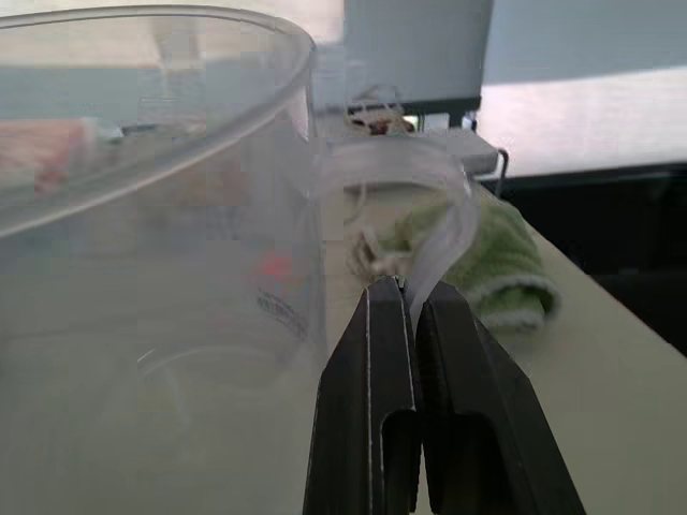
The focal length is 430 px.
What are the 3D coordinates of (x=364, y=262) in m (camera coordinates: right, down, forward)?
(0.020, 0.004, 0.333)

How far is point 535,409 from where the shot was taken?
0.201ft

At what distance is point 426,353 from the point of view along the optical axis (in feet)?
0.228

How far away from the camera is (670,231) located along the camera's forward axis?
2.854ft

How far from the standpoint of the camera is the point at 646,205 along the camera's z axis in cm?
86.6

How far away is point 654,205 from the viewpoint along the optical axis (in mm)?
866

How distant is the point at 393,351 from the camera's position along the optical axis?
66 millimetres

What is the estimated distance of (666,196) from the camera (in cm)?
86.1

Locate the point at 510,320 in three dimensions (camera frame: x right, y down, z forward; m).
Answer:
(0.113, 0.041, 0.280)

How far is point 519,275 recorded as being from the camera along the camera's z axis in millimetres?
296

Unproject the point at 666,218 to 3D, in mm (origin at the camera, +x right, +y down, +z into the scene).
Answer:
(674, -81, 869)

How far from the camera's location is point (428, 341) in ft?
0.229
